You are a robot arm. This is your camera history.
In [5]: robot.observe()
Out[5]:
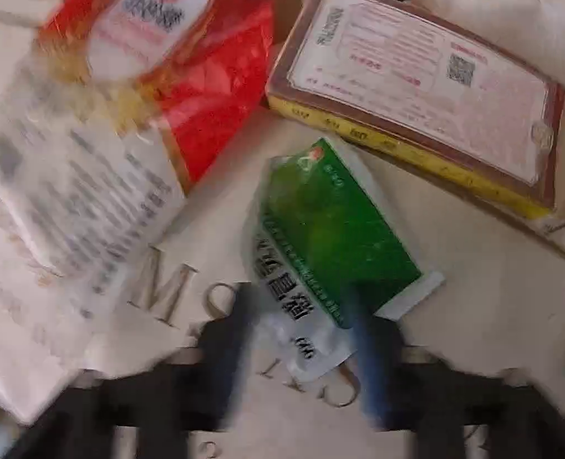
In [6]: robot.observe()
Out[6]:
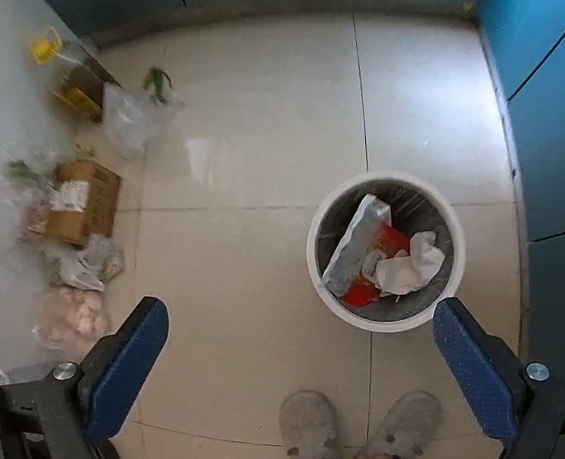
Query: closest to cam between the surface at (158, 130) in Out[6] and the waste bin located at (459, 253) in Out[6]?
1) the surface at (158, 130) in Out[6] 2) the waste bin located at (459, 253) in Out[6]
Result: 2) the waste bin located at (459, 253) in Out[6]
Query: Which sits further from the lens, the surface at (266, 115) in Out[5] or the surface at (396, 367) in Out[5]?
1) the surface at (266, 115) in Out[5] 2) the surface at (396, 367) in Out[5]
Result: 1) the surface at (266, 115) in Out[5]
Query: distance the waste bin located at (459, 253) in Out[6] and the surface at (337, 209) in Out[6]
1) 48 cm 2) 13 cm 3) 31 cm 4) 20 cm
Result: 4) 20 cm
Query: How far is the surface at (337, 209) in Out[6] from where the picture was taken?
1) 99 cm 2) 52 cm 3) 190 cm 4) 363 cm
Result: 2) 52 cm
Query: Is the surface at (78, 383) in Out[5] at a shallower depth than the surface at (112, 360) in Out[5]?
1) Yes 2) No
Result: 1) Yes
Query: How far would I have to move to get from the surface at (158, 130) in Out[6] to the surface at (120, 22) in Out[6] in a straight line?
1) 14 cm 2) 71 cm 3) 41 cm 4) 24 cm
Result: 3) 41 cm
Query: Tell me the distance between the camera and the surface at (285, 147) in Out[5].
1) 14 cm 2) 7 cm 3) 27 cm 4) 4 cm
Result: 1) 14 cm
